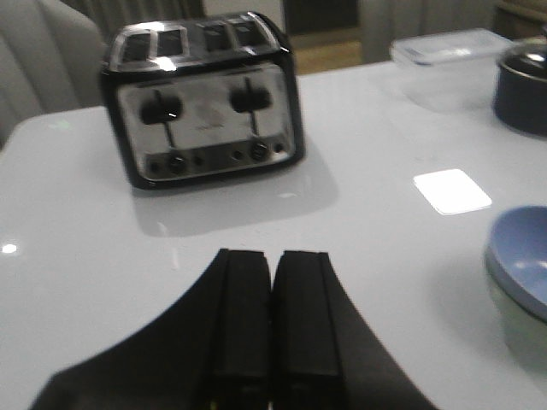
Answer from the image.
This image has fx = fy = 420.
[request] At what distance from the camera does pixel <373, 227> appear? In centimetres, please. Leave out the unit.
[reply] 50.8
[request] Need depth of pixel <479, 102> from the camera. In centimetres, please. Leave out the unit.
[reply] 76.2
[request] I'd like the distance from the camera to pixel <169, 196>. In centimetres, please. Leave out the unit.
[reply] 59.5
[request] Distance from camera: which is greater, pixel <266, 215> or pixel <26, 23>?
[reply] pixel <26, 23>
[request] I want to know how far pixel <508, 282> is from the camera. In centimetres, please. Leave out the unit.
[reply] 33.5
[request] Please report the distance between the lens and pixel <385, 176>. In centimetres, please. Leave out the unit.
[reply] 59.5
